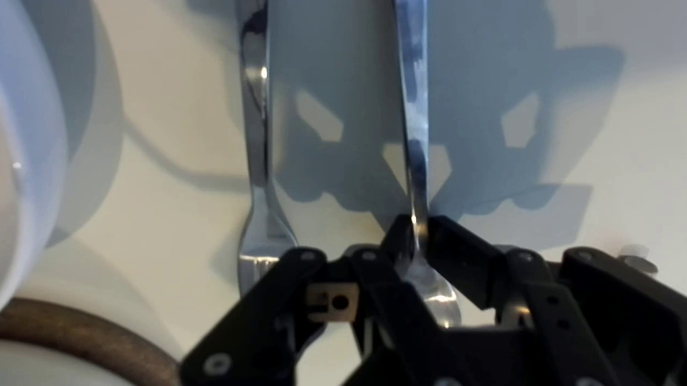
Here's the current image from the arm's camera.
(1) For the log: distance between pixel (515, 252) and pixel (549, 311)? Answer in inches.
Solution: Around 1.4in
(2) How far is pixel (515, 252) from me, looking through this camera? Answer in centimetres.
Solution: Around 12.5cm
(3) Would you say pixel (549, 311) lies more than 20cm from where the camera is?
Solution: No
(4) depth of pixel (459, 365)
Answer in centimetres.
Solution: Around 7.4cm
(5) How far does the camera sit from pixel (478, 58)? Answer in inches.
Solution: Around 5.3in
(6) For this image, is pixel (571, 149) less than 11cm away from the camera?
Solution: No
